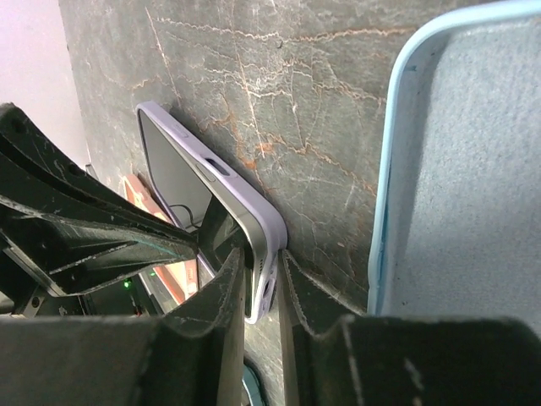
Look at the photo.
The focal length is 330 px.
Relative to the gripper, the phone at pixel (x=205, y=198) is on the left.
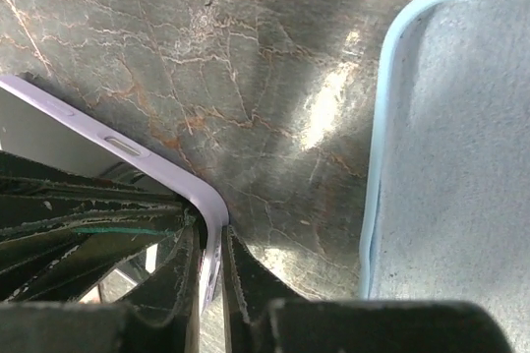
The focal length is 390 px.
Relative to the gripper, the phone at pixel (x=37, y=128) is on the left.
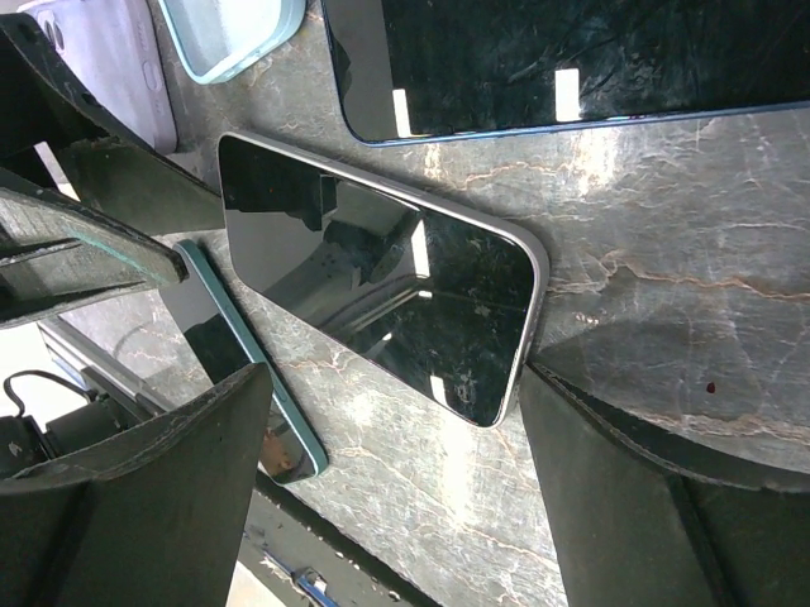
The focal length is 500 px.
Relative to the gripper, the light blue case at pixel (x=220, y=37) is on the left.
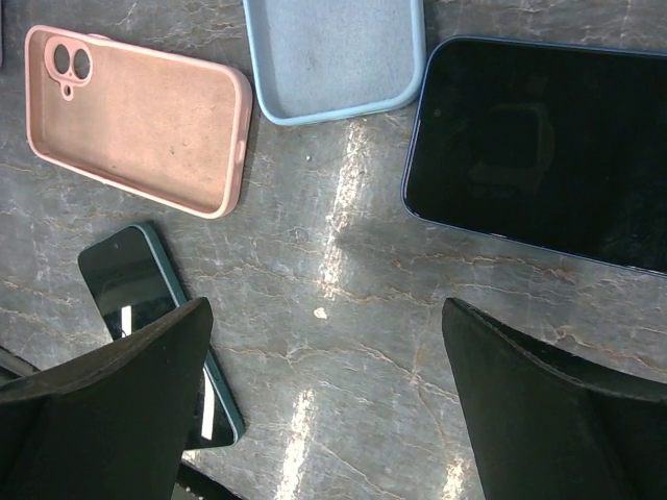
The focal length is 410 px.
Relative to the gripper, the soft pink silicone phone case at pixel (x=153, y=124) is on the left.
